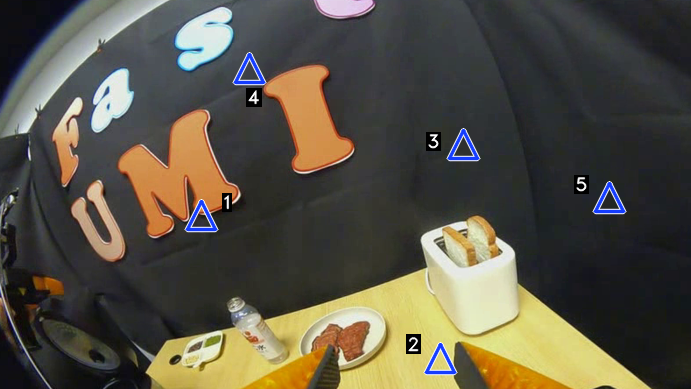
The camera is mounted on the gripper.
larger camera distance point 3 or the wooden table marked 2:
point 3
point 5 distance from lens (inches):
16.8
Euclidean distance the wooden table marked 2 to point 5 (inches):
21.9
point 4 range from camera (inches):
25.4
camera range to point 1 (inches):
28.7
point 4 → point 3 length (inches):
24.5
